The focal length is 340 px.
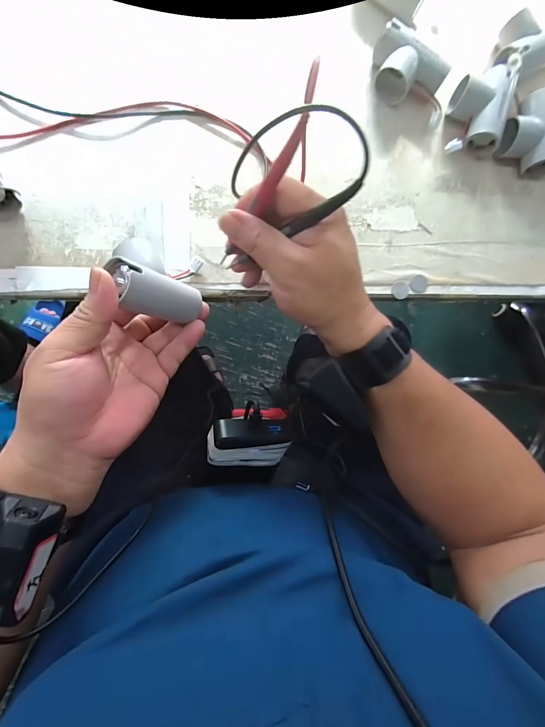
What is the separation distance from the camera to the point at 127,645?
19.2cm

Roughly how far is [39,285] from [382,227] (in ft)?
1.077

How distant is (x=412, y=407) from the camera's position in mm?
266

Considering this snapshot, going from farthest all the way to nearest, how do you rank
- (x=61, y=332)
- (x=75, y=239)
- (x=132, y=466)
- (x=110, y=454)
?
(x=132, y=466)
(x=75, y=239)
(x=110, y=454)
(x=61, y=332)

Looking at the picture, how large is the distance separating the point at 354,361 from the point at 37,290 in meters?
0.282

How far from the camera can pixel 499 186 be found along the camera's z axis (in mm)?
366

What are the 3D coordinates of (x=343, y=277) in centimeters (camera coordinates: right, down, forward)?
(5.0, -6.1, 24.2)

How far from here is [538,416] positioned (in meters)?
1.084

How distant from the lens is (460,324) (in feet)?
4.101

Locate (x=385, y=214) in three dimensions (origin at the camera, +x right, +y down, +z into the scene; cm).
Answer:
(11.5, -15.2, 34.6)

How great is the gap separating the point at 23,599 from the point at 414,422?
0.907 ft

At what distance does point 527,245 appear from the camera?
36.3 centimetres

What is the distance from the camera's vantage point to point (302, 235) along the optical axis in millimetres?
239

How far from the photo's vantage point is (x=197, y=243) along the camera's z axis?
316 mm

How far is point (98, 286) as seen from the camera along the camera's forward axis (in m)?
0.215

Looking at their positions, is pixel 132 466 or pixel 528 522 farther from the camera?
pixel 132 466

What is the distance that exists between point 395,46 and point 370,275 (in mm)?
221

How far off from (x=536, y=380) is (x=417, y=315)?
419 millimetres

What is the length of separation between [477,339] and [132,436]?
128.6 centimetres

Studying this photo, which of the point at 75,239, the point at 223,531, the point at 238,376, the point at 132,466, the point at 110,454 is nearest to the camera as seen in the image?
the point at 110,454

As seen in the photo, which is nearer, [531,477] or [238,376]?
[531,477]

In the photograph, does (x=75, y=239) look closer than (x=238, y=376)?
Yes

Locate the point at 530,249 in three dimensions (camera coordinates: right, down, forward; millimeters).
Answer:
(277, -122, 365)
